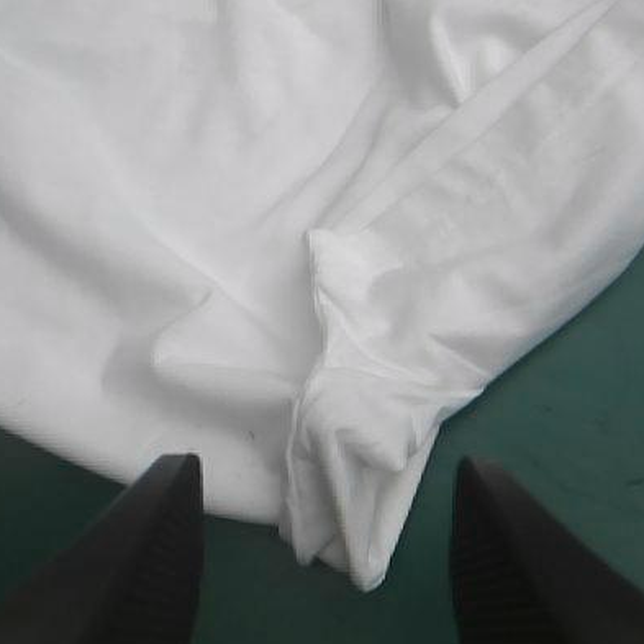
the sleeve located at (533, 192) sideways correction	3 in to the right
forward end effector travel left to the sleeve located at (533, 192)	8 in
